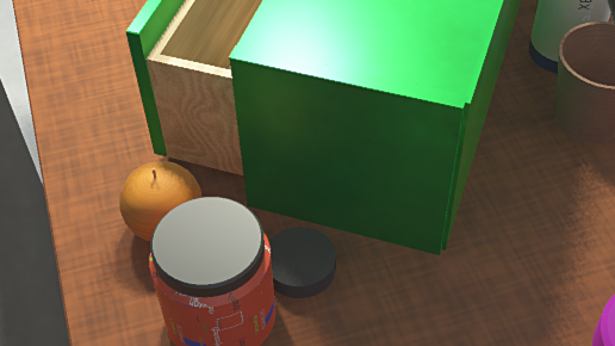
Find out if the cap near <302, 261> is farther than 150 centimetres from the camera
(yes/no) No.
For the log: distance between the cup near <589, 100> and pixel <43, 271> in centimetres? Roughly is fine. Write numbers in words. Eighty-nine centimetres.
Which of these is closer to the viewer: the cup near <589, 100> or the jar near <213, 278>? The jar.
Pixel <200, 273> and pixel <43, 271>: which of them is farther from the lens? Pixel <43, 271>.
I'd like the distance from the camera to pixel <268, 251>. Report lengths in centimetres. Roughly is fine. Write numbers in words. Sixty-four centimetres.
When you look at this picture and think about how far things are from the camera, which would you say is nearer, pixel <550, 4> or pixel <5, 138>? Pixel <550, 4>.
